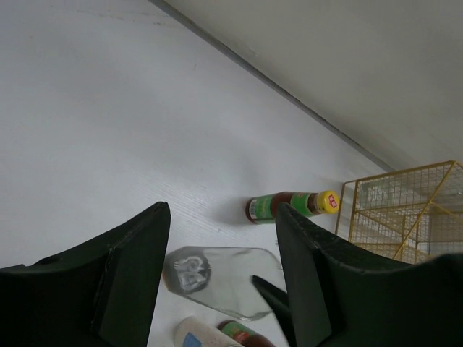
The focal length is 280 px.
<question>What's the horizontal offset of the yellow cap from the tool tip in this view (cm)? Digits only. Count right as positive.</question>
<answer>+13.3</answer>
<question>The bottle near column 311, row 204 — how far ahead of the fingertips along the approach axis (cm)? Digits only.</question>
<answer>14.0</answer>
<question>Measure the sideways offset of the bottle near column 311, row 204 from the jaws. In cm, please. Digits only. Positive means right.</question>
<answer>+11.6</answer>
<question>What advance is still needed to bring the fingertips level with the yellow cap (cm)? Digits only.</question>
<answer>13.6</answer>
